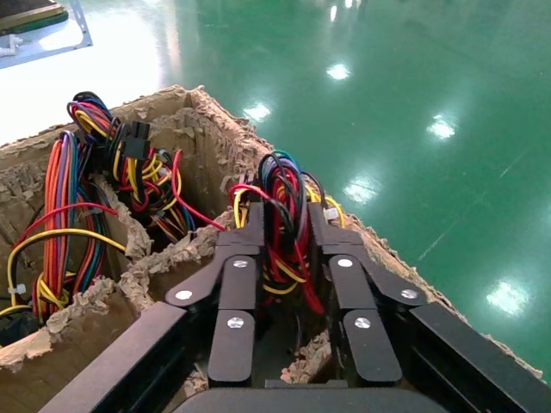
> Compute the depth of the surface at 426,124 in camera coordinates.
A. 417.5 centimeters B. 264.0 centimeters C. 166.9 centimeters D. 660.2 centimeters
C
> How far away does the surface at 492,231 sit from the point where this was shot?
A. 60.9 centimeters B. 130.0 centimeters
B
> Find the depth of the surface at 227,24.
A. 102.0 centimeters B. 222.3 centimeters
B
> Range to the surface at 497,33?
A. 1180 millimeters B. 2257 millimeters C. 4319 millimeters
B
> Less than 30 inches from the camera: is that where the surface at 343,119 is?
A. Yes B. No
B
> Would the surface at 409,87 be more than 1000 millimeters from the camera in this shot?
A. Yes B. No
A
